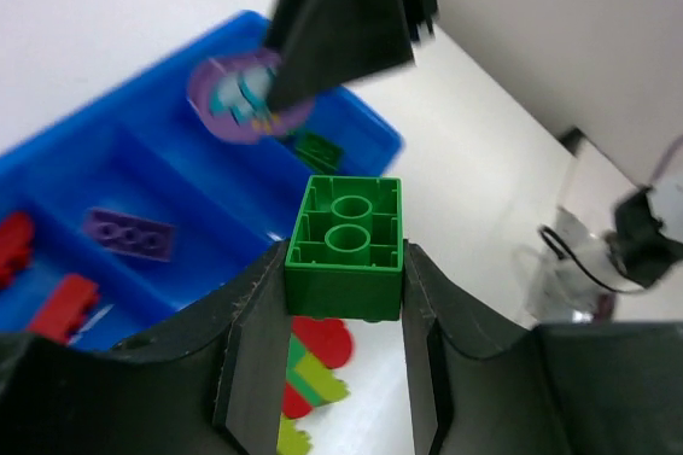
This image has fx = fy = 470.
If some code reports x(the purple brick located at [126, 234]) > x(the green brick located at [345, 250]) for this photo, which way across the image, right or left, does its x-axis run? left
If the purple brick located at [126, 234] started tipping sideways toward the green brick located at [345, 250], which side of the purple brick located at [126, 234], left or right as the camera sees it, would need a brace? right
